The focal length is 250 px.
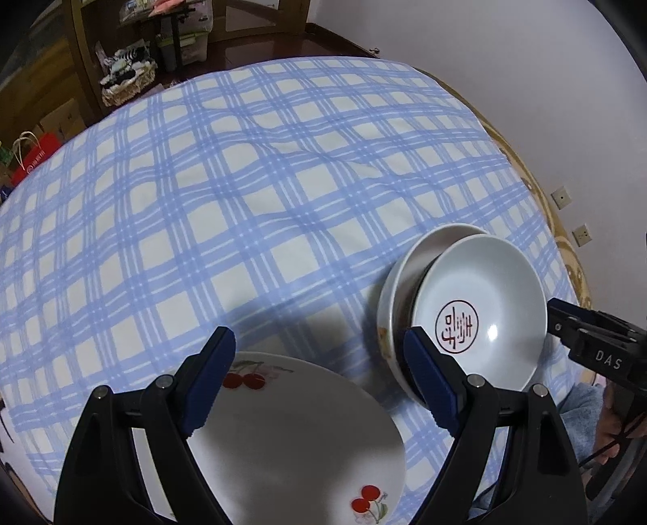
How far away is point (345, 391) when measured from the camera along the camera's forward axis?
0.436ft

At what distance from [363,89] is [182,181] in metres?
0.27

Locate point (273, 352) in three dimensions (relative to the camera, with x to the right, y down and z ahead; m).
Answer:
(-0.032, 0.062, 0.165)

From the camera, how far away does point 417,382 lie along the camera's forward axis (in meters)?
0.09

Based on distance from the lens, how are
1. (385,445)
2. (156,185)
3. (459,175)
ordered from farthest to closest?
(459,175) → (156,185) → (385,445)

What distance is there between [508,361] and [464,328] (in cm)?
5.0

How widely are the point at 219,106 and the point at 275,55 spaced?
1425 mm

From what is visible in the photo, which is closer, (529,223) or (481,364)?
(481,364)

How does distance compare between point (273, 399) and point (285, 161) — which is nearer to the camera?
point (273, 399)

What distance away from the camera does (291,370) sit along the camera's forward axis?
13.5 cm

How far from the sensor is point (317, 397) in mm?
137

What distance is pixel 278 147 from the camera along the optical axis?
22.5 centimetres

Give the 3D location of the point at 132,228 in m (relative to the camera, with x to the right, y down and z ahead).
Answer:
(-0.164, -0.030, 0.171)

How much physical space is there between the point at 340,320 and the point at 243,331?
70 mm

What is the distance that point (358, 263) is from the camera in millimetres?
193

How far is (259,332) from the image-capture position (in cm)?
16.7

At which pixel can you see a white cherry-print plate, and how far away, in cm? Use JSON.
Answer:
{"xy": [299, 440], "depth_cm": 13.8}

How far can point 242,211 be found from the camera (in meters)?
0.19

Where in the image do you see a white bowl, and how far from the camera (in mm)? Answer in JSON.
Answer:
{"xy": [485, 311], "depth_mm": 162}

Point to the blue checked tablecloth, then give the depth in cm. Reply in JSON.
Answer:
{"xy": [243, 194], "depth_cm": 19.6}
